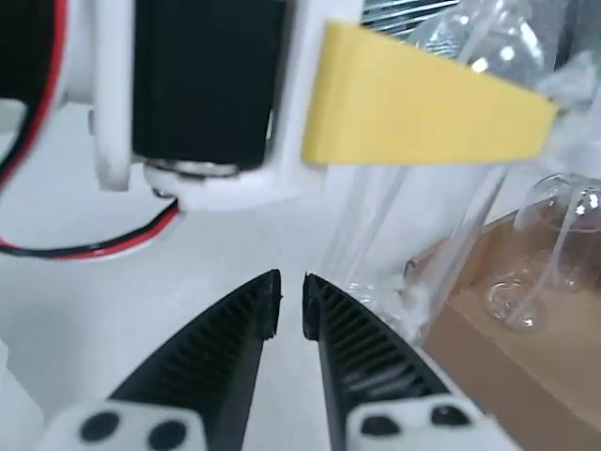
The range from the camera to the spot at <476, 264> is 30.9 centimeters.
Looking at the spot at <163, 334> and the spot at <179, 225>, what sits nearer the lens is the spot at <163, 334>.
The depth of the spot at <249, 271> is 30.6 centimeters.
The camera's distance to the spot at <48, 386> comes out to 22.8 centimeters.
